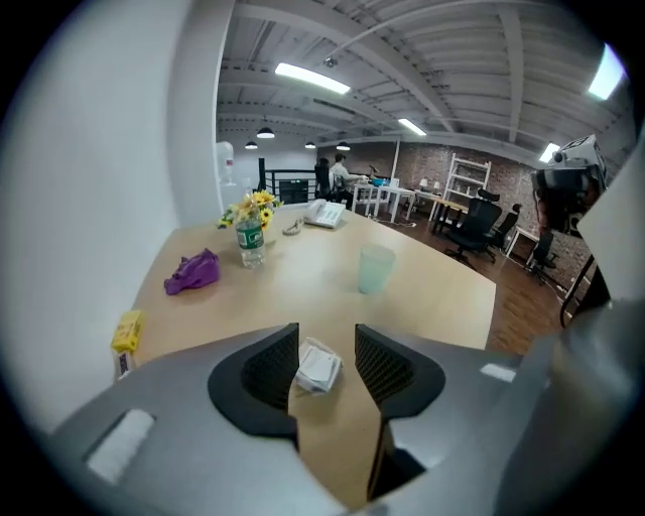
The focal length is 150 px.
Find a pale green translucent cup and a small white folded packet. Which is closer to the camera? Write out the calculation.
Pale green translucent cup: at (375, 270), depth ≈ 29.9 cm
Small white folded packet: at (317, 366), depth ≈ 17.2 cm
Comparison: 17.2 < 29.9
Closer: small white folded packet
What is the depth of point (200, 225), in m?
0.625
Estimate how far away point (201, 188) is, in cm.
75.5
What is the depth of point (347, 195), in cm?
313.9
